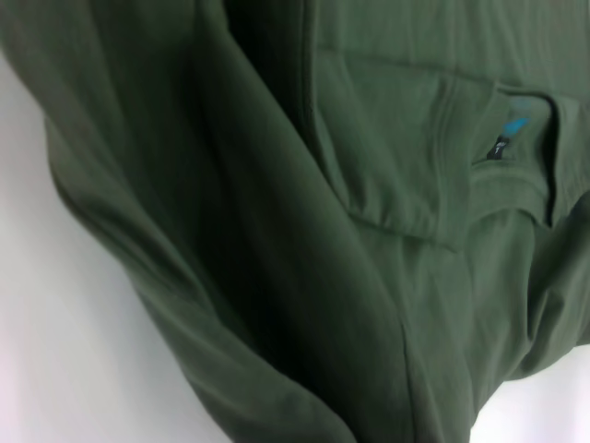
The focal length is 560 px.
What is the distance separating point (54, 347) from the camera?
166 millimetres

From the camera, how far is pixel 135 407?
0.600ft

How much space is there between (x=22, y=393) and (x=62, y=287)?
31 millimetres

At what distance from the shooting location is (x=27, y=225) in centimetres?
16.1

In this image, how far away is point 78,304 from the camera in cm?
17.1

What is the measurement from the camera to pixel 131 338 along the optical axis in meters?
0.182

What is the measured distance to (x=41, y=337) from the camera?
0.535ft

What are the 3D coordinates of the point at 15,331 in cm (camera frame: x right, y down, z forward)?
(-7.6, 3.0, 15.8)

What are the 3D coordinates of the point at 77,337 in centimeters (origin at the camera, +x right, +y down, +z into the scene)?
(-6.3, 3.4, 17.1)

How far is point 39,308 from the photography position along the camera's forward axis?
6.41 inches

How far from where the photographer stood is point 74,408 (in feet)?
0.554

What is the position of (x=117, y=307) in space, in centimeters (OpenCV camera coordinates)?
(-5.4, 2.6, 17.9)

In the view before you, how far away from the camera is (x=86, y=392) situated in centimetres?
17.2

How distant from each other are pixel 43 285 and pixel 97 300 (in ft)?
0.056
